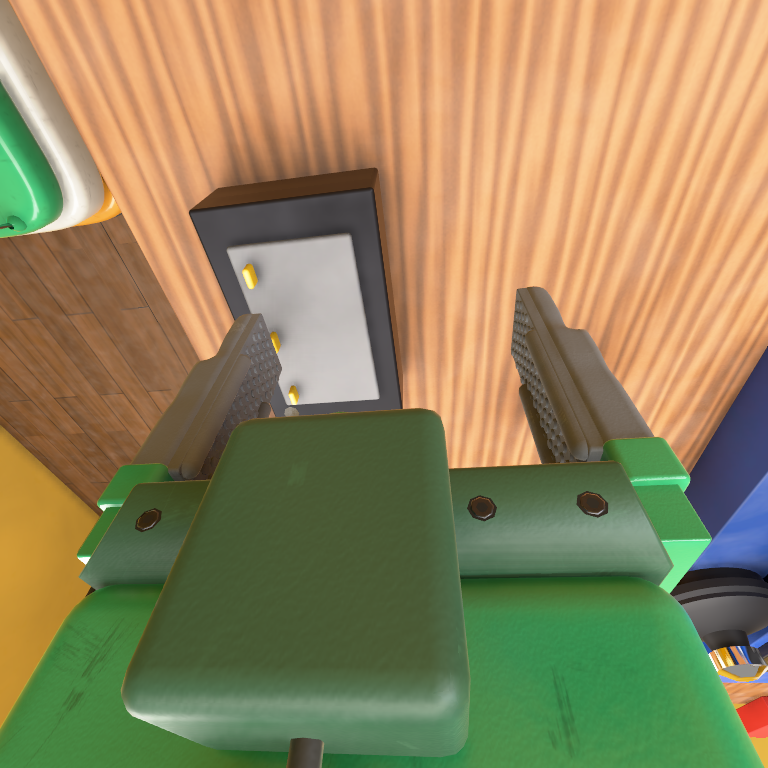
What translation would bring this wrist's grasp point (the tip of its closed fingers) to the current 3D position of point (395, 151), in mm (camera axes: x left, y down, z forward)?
(-5, -114, 72)

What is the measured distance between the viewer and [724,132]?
0.218 m

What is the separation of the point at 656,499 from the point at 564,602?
3.5cm

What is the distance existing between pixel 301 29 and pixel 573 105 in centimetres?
14.5

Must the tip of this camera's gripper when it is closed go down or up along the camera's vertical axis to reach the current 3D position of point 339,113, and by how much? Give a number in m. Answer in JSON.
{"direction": "up", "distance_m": 0.128}

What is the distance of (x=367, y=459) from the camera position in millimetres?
50

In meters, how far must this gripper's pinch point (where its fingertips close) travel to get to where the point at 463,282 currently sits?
0.145

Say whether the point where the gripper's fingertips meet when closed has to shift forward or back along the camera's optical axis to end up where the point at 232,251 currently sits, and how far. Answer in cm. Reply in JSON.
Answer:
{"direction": "forward", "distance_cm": 6.1}

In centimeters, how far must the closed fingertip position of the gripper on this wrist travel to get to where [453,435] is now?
24.7

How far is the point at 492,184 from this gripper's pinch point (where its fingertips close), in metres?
0.143

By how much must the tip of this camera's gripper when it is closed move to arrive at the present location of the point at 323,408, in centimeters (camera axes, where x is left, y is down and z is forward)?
(4.8, 3.9, 14.4)

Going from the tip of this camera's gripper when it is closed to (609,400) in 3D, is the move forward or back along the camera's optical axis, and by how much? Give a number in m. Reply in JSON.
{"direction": "back", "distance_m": 0.062}

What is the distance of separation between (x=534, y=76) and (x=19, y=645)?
2.320m

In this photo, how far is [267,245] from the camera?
21.5cm

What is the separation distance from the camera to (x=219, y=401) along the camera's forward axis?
11.6cm

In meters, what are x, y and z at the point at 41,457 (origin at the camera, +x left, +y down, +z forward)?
(1.425, 0.306, 1.655)

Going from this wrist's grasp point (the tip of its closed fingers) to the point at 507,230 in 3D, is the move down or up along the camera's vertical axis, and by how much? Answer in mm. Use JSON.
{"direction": "up", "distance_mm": 78}

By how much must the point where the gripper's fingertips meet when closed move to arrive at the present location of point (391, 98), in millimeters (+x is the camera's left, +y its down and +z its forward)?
(-2, -132, 56)

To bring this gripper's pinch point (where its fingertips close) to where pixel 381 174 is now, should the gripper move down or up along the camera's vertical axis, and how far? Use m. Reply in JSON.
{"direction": "up", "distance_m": 0.105}

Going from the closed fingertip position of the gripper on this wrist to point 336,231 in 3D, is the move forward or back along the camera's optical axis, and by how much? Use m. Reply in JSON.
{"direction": "forward", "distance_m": 0.057}
